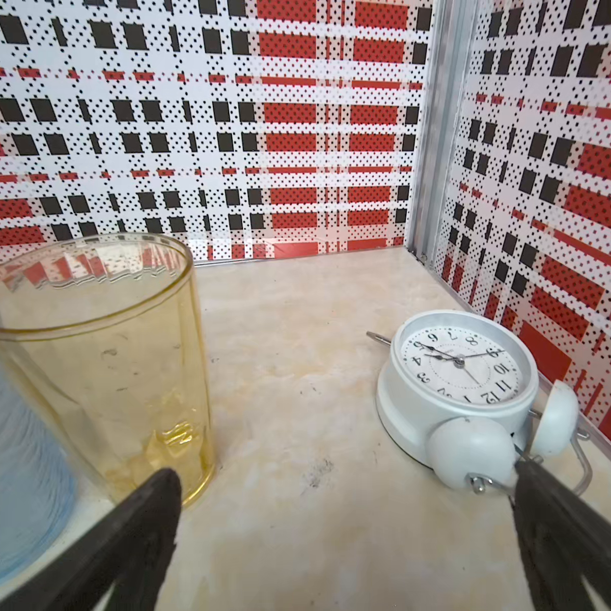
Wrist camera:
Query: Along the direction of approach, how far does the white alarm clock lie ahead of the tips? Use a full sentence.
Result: The white alarm clock lies ahead of the gripper tips, along the gripper axis, by 13.4 cm.
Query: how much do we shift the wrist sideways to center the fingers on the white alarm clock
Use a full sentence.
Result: Relative to the jaws, the side-to-side position of the white alarm clock is 8.2 cm to the right.
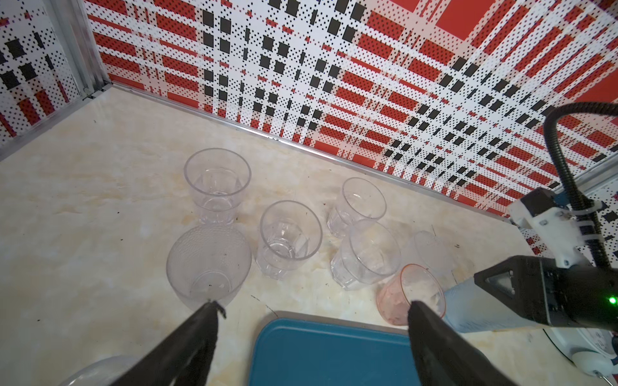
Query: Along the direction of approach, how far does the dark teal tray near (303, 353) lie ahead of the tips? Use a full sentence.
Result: The dark teal tray lies ahead of the gripper tips, along the gripper axis, by 9.8 cm.
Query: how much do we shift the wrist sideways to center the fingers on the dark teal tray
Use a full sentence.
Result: Relative to the jaws, the side-to-side position of the dark teal tray is 1.1 cm to the left.
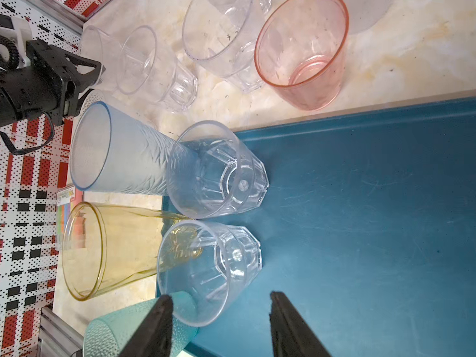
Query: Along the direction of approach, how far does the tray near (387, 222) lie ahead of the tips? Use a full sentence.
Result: The tray lies ahead of the gripper tips, along the gripper axis, by 9.9 cm.
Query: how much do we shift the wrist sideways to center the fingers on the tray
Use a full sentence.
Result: Relative to the jaws, the side-to-side position of the tray is 14.9 cm to the right.
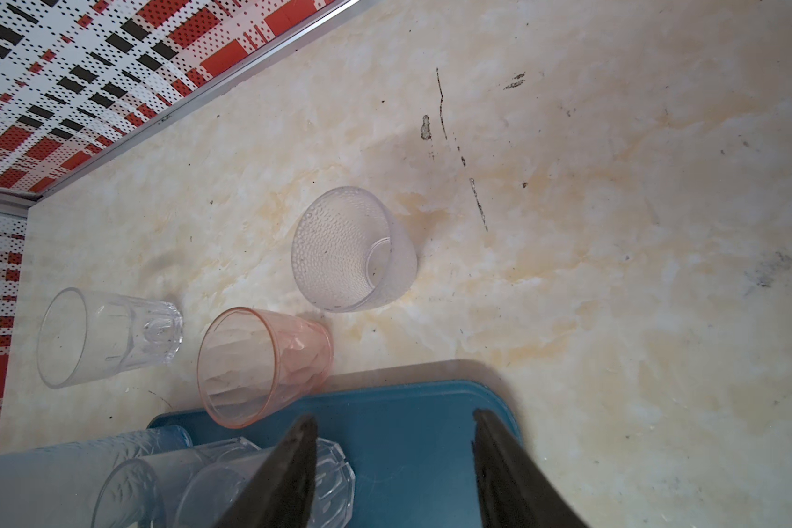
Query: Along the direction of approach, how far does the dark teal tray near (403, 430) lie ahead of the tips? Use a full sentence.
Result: The dark teal tray lies ahead of the gripper tips, along the gripper axis, by 9.6 cm.
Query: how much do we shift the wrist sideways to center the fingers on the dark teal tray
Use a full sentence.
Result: Relative to the jaws, the side-to-side position of the dark teal tray is 0.8 cm to the right.
